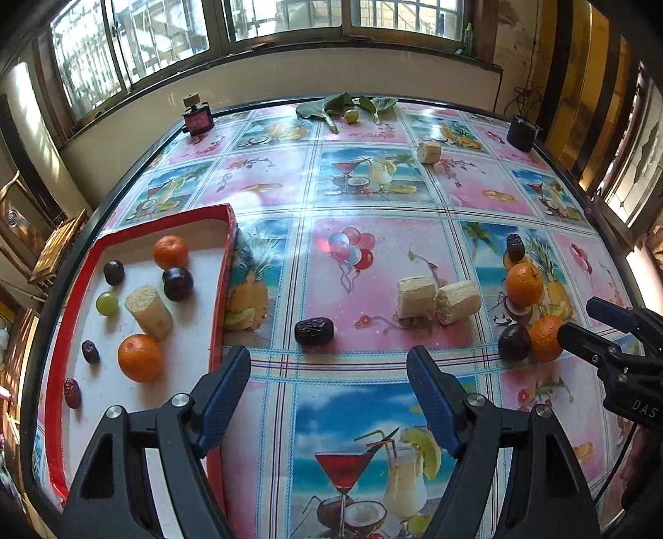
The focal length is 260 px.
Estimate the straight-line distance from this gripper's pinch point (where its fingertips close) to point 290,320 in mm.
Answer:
56

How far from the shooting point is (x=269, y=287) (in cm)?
19.5

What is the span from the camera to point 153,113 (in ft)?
2.92

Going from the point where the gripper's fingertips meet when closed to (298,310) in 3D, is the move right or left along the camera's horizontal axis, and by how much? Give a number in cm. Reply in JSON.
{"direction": "left", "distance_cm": 2.1}

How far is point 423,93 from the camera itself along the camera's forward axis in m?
0.91

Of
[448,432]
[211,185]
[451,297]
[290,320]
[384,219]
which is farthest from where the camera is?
[211,185]

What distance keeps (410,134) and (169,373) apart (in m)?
0.42

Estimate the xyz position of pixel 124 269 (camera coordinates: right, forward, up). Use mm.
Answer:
(-217, 207, 11)

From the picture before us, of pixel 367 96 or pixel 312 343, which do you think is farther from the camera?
pixel 367 96

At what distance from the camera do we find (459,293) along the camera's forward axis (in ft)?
0.51

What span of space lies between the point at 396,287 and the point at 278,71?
3.827 ft

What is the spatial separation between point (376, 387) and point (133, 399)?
186mm

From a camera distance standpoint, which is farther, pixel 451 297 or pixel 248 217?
pixel 248 217

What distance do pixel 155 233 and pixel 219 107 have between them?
113.5cm

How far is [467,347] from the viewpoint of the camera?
159 mm

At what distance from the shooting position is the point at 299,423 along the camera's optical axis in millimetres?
139

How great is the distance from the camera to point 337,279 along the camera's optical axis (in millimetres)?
196

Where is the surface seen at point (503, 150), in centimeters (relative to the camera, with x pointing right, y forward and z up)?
(30.3, 32.4, 22.6)

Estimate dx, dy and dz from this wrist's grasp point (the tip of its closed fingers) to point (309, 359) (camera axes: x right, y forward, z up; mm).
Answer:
(-12, 32, -17)

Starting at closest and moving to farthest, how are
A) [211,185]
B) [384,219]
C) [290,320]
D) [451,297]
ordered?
[451,297]
[290,320]
[384,219]
[211,185]

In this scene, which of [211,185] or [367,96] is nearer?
[211,185]

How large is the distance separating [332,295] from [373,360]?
5.7 centimetres

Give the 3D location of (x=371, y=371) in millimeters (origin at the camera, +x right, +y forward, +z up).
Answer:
(27, 156, -59)

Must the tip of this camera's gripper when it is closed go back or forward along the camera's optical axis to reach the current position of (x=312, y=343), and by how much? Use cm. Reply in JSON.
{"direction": "forward", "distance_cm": 3.0}

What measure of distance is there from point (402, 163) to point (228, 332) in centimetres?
27.1

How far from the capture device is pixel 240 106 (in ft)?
1.53

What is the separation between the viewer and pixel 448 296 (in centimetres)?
15.5
